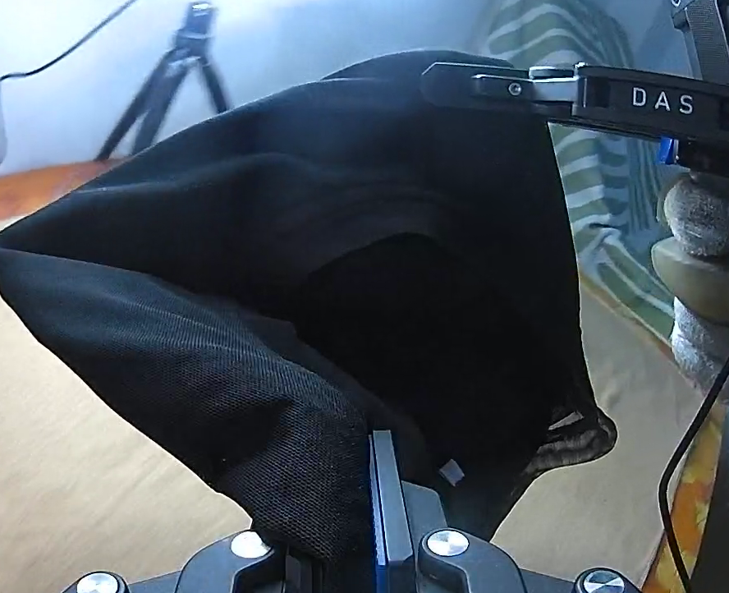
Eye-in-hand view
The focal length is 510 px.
The picture puts the surface at (474, 288) at a depth of 16.2 centimetres.
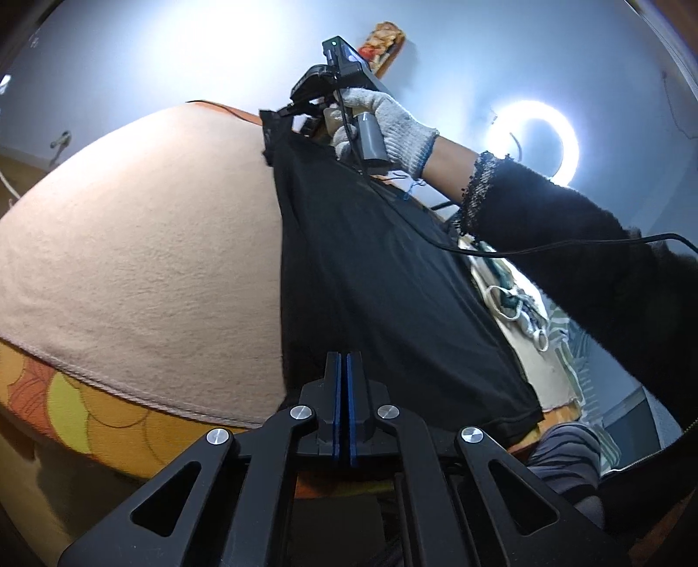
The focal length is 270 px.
The picture puts the surface at (270, 368) at a depth of 12.8 centimetres.
